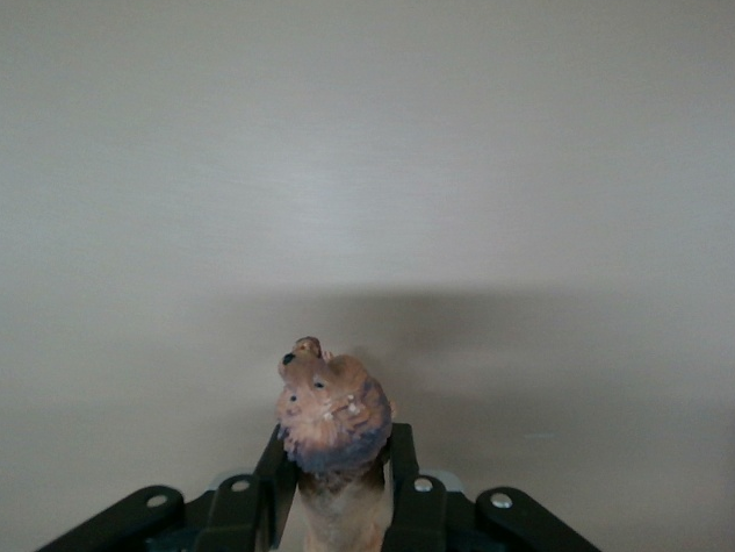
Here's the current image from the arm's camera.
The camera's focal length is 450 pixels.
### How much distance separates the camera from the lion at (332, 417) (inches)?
It's 5.1 in away.

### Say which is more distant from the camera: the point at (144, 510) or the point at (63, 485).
It's the point at (63, 485).

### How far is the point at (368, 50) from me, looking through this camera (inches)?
8.7 in from the camera.

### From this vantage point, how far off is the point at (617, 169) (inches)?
About 8.7 in from the camera.

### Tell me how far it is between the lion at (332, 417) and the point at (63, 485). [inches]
About 8.0 in.

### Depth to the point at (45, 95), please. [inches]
It's roughly 9.0 in from the lens.

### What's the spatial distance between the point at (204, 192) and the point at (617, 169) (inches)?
Somewhere around 8.1 in.

